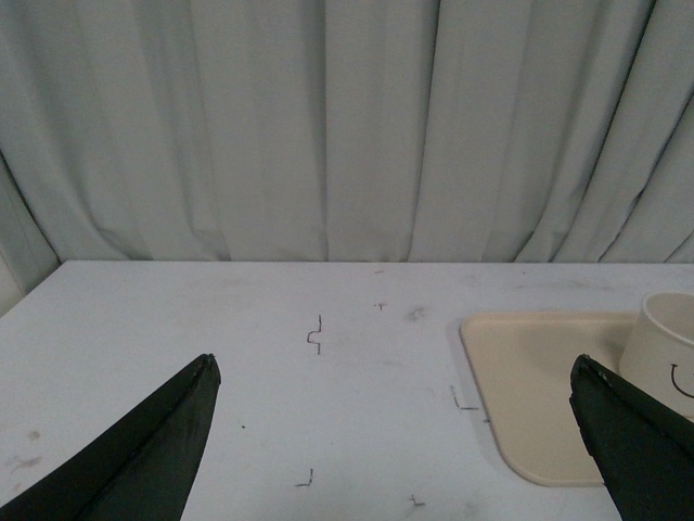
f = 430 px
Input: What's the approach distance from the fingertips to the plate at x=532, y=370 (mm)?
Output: 261 mm
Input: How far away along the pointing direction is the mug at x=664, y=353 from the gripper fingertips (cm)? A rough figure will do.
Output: 20 cm
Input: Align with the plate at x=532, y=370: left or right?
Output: Right
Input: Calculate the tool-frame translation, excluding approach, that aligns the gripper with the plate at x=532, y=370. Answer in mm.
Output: 188 mm to the right, 252 mm down
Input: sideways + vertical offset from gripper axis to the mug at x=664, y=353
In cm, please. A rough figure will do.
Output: 26 cm to the right, 17 cm down
